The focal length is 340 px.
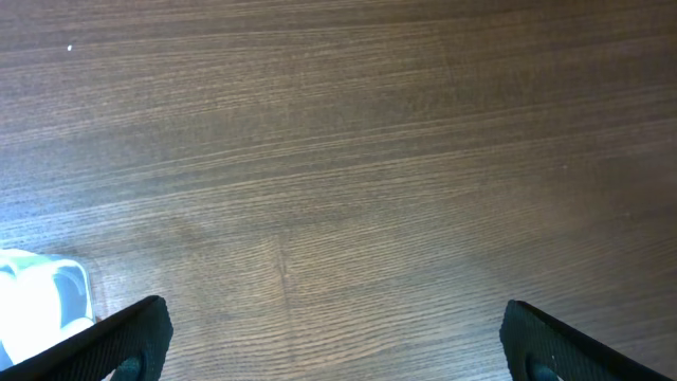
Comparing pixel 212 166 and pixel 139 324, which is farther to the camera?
pixel 212 166

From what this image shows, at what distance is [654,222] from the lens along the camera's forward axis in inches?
11.44

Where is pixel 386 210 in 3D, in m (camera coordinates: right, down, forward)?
(0.040, 0.016, 0.271)

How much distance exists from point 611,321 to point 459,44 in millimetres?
261

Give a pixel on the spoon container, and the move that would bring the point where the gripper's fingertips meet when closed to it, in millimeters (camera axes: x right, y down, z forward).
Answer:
[42, 308], offset (-192, 44, 129)

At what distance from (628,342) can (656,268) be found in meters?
0.067

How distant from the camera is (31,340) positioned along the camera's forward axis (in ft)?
0.726

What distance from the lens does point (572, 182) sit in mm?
290

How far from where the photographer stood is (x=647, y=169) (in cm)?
29.8

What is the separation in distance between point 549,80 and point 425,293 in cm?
21.9

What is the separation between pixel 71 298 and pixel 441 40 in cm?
34.8

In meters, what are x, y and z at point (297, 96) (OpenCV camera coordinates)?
(-0.031, -0.075, 0.279)

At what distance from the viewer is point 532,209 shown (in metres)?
0.282

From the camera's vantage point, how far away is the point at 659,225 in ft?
0.953

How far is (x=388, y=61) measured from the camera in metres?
0.292

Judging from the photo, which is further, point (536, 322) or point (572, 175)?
point (572, 175)

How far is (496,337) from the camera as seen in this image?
0.262m

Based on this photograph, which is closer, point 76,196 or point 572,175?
point 76,196
